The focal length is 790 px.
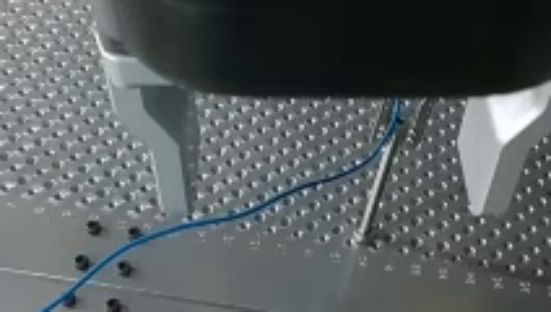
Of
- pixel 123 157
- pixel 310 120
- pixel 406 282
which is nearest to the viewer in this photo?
pixel 406 282

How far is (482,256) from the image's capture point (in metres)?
0.591

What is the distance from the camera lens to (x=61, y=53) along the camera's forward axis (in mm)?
691

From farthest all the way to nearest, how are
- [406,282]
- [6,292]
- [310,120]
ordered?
1. [310,120]
2. [406,282]
3. [6,292]

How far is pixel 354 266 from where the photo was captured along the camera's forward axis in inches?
22.57

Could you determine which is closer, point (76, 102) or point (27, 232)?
point (27, 232)

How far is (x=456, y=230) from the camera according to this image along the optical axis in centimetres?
60.5

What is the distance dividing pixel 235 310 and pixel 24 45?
1.047ft

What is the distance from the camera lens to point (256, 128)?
25.78 inches

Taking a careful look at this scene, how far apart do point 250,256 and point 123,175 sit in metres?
0.121

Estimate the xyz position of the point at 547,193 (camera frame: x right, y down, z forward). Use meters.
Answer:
(0.220, 0.031, 0.641)

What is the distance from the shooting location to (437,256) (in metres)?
0.587

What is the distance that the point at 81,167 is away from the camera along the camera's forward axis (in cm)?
60.9

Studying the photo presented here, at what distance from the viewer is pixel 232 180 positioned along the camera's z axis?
0.615m

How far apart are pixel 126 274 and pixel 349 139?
0.725 feet

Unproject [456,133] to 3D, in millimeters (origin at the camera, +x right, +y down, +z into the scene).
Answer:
(154, -19, 675)

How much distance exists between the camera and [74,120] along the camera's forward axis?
0.640m

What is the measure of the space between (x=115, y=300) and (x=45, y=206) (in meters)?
0.097

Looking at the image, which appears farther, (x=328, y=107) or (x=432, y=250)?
(x=328, y=107)

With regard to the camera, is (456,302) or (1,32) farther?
(1,32)

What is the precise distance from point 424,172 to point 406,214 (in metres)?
0.049

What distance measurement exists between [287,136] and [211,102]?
0.237ft

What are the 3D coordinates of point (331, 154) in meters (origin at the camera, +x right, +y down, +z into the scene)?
(0.046, -0.001, 0.644)
